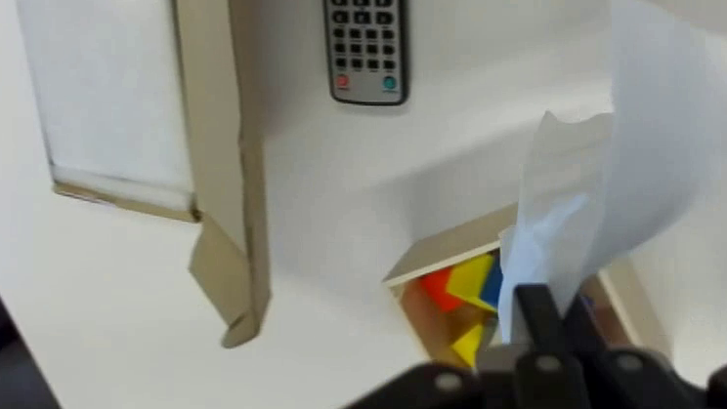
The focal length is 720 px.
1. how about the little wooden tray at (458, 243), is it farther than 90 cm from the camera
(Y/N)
N.
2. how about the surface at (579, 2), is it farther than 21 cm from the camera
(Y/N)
Y.
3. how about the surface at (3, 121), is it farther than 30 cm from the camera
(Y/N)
Y.
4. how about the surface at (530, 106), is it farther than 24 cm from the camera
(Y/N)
Y.
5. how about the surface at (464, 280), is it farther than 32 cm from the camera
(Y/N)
Y.
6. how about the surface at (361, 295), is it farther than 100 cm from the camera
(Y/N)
N.
